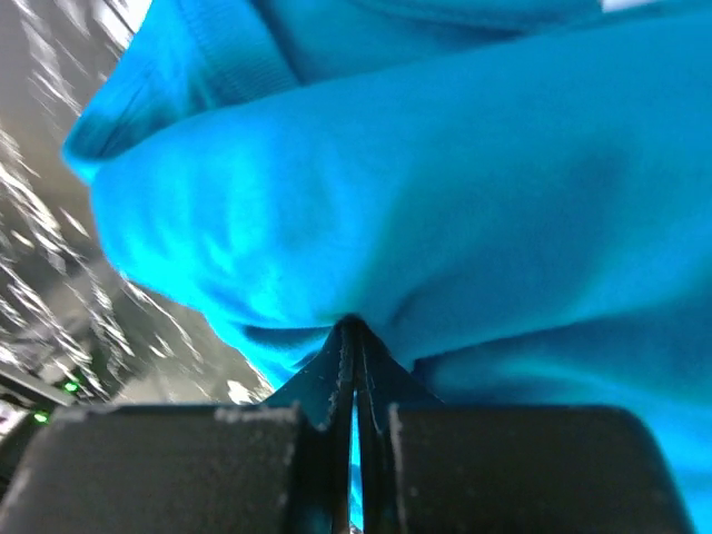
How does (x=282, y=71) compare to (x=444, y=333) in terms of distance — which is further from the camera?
(x=444, y=333)

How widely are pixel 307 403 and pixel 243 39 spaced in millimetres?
81

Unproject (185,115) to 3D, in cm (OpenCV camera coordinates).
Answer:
(-4.6, -4.1, 11.4)

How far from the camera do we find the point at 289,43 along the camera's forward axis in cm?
9.6

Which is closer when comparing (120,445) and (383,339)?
(120,445)

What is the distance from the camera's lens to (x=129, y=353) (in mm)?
277

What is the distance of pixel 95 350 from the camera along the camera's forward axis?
0.302m

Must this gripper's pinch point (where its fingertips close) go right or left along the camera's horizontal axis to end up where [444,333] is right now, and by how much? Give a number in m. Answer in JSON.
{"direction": "right", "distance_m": 0.025}

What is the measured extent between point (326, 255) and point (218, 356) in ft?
0.469

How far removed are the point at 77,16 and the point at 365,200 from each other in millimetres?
93

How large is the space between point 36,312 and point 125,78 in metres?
0.256

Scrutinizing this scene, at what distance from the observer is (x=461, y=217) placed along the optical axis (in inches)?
3.83

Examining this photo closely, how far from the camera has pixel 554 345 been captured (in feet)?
0.383

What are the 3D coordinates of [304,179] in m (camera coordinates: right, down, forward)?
(-0.013, -0.021, 0.099)

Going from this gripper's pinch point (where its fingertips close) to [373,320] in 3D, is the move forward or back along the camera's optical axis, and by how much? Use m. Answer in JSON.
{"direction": "back", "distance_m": 0.029}

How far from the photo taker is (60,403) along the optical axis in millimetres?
466

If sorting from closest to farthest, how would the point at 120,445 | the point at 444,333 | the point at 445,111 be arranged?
the point at 120,445, the point at 445,111, the point at 444,333

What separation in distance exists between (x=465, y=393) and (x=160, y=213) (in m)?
0.105

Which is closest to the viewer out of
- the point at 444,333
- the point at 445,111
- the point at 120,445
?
the point at 120,445

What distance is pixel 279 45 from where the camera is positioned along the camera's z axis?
0.097 meters

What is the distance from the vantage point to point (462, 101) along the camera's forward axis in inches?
3.28

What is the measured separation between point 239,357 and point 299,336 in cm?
8.9

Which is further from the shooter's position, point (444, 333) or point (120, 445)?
point (444, 333)

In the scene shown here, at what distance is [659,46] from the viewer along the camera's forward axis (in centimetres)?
7.0

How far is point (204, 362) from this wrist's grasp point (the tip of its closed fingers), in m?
0.125

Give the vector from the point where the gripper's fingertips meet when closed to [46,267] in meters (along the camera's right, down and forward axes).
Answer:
(-0.170, -0.022, 0.086)

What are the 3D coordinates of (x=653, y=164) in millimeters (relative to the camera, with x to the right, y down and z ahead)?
(54, -20, 80)
